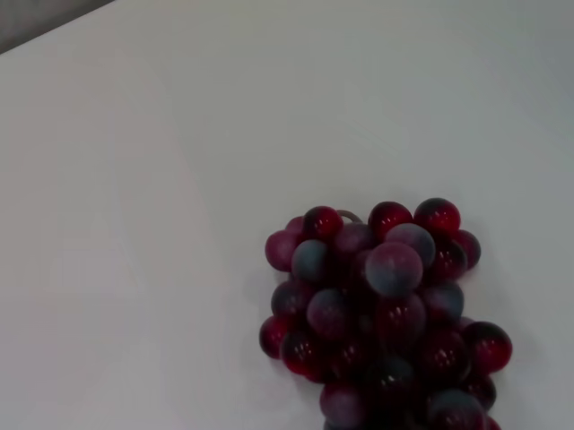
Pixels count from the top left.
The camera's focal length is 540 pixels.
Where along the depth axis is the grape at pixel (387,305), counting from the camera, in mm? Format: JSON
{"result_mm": 201}
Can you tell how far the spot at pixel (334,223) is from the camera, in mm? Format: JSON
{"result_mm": 240}
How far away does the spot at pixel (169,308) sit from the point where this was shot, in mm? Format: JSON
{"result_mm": 269}
